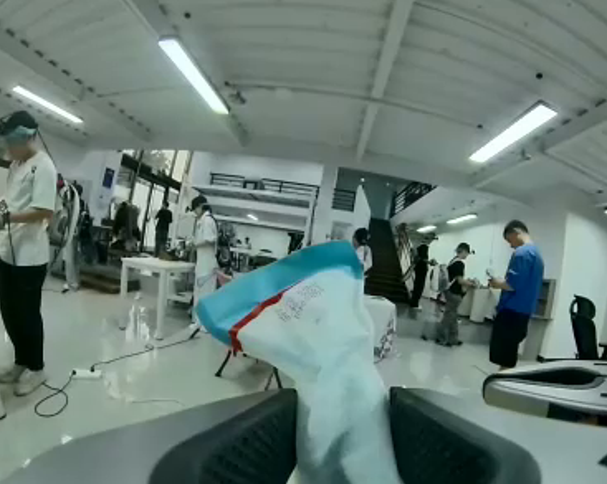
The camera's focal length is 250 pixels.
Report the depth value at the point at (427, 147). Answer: Around 3.51 m.
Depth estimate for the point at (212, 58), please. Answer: Looks like 2.48 m.
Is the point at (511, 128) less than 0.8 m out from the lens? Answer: no
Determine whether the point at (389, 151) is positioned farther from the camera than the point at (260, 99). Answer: yes
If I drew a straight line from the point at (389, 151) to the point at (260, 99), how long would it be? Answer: That's roughly 2.17 m.
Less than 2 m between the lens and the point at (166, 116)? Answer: no
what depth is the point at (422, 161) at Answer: The point at (422, 161) sits about 4.00 m away.
